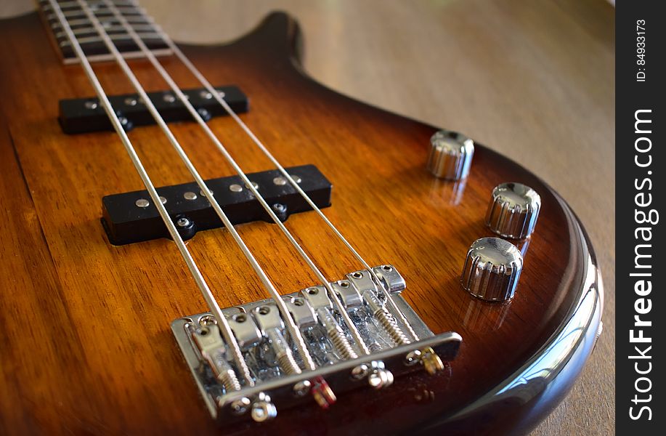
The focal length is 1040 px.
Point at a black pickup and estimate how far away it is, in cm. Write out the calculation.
Pixel: (200, 211)
Edge pixels: (102, 221), (330, 184)
Size in pixels = sqrt((330 - 102)**2 + (221 - 184)**2) = 231 px
Actual size ~ 9.2 cm
Depth = focal length * actual size / size in pixels = 1040 * 9.2 / 231 = 41.4 cm
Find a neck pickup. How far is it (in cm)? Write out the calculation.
Pixel: (139, 112)
Edge pixels: (58, 118), (247, 99)
Size in pixels = sqrt((247 - 58)**2 + (118 - 99)**2) = 190 px
Actual size ~ 8.9 cm
Depth = focal length * actual size / size in pixels = 1040 * 8.9 / 190 = 48.7 cm
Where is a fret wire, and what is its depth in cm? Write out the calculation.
Pixel: (112, 38)
Edge pixels: (58, 44), (160, 35)
Size in pixels = sqrt((160 - 58)**2 + (44 - 35)**2) = 102 px
Actual size ~ 5.5 cm
Depth = focal length * actual size / size in pixels = 1040 * 5.5 / 102 = 56.1 cm
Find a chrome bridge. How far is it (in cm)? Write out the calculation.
Pixel: (319, 343)
Edge pixels: (191, 369), (457, 334)
Size in pixels = sqrt((457 - 191)**2 + (369 - 334)**2) = 268 px
Actual size ~ 8.9 cm
Depth = focal length * actual size / size in pixels = 1040 * 8.9 / 268 = 34.5 cm
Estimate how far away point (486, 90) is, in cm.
68.5
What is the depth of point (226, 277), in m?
0.387
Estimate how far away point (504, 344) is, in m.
0.363
